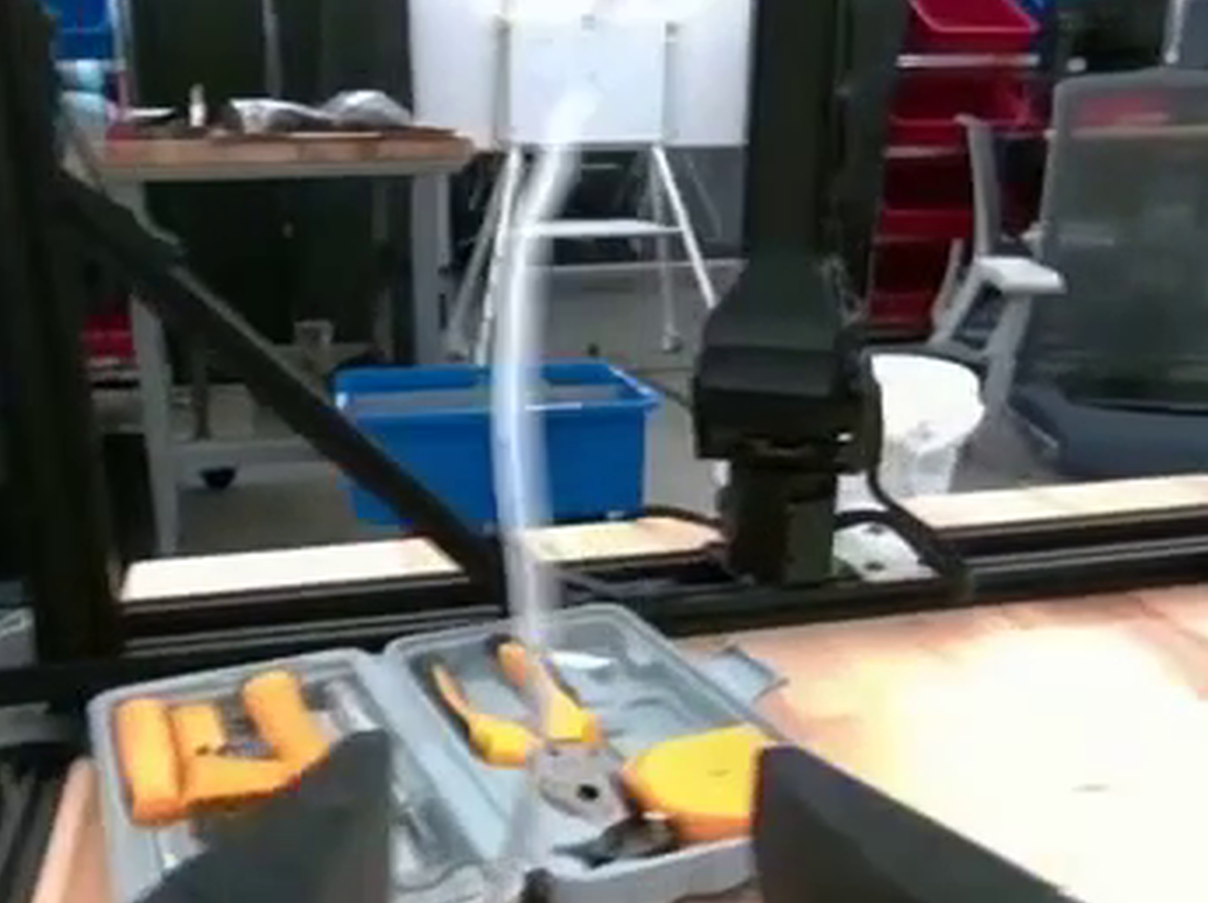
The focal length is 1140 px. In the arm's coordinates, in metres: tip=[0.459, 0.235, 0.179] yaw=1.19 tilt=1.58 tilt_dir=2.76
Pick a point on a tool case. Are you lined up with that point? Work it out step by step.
Tool case: at (646, 687)
Where the gripper would land if lowered vertically: below the image
Error right in the image: about 0.049 m
Error up in the image: about 0.352 m
Image right, in the arm's axes = (cos(yaw), sin(yaw)) = (cos(1.19), sin(1.19)) = (0.372, 0.928)
Image up, in the arm's axes = (-sin(yaw), cos(yaw)) = (-0.928, 0.372)
Move = error right * image right + error up * image up = 0.049 * (0.372, 0.928) + 0.352 * (-0.928, 0.372) = (-0.308, 0.176) m
Goal = tip + move = (0.459, 0.235) + (-0.308, 0.176) = (0.151, 0.411) m
Length of the move = sqrt((-0.308)^2 + 0.176^2) = 0.355 m
Lined up (within 0.02 m)? 0.355 >= 0.02, so no
